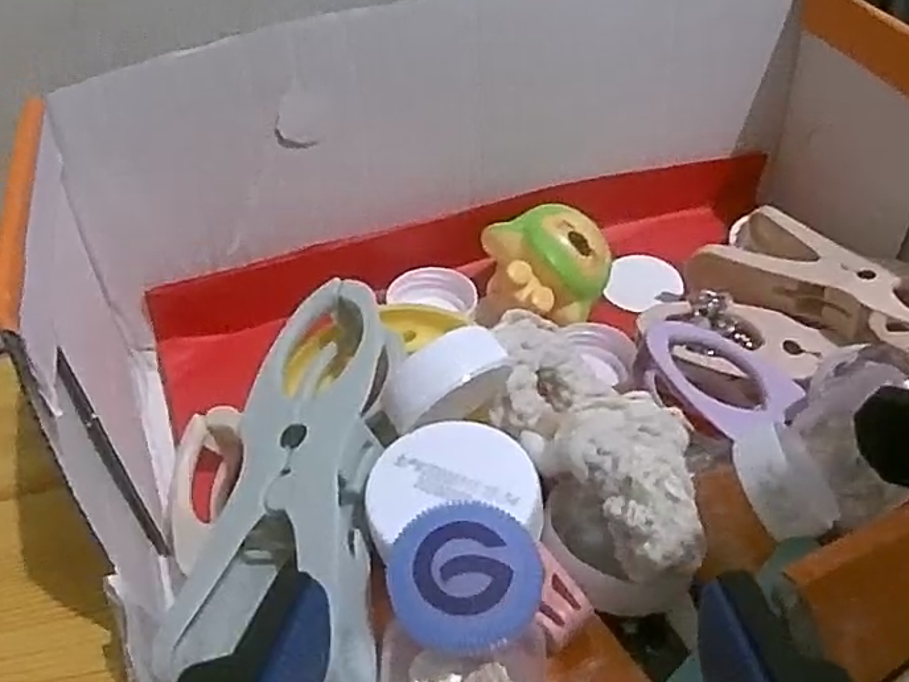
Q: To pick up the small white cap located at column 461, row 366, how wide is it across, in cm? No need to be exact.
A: My estimate is 2 cm.
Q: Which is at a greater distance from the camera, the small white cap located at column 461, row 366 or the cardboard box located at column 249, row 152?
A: It's the cardboard box.
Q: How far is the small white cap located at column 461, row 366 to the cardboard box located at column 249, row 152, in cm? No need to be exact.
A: approx 12 cm
